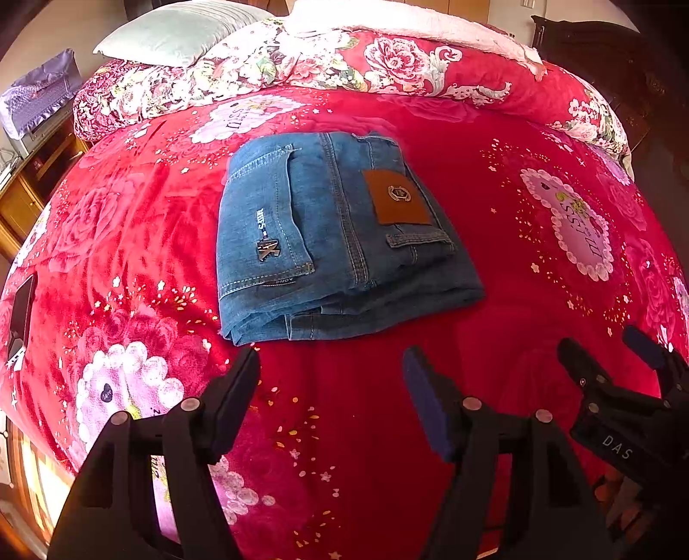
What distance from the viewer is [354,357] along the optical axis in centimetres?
19.6

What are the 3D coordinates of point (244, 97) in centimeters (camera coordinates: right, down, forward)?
(-20.2, -42.7, 47.3)

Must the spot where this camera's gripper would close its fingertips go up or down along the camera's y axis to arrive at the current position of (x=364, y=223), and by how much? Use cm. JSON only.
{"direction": "up", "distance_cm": 8.6}

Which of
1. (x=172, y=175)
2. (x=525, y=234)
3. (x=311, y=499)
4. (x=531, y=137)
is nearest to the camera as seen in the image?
(x=311, y=499)

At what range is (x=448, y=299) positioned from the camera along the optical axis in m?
0.202

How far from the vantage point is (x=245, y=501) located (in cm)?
13.6

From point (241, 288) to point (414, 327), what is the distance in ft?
0.461

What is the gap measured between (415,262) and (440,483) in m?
0.172

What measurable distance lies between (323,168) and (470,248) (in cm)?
17.0

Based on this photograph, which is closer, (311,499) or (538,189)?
(311,499)

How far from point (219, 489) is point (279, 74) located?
67.6 cm

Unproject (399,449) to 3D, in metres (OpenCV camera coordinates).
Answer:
(0.047, 0.118, 0.160)

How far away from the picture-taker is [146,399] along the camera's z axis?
0.581ft

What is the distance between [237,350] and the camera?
199 mm

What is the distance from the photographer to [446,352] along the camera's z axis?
19.6 centimetres

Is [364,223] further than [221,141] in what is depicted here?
No

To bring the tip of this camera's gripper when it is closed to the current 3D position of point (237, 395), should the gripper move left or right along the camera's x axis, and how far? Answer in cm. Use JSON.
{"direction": "left", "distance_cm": 3.4}

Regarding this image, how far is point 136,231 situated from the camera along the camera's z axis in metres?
0.277

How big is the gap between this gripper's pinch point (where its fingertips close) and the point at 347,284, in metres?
0.067

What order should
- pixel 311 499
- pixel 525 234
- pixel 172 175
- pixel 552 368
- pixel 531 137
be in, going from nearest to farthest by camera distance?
1. pixel 311 499
2. pixel 552 368
3. pixel 525 234
4. pixel 172 175
5. pixel 531 137

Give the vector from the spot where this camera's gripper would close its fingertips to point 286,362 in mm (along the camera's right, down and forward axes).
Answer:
(-36, 26, 65)

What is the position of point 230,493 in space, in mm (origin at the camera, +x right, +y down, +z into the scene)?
(-75, 153, 138)

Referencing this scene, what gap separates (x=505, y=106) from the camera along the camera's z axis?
43.4cm

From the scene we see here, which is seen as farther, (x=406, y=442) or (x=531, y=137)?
(x=531, y=137)

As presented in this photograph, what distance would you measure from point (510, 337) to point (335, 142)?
25.9cm

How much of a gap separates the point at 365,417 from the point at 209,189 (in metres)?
0.316

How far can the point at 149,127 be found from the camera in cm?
45.2
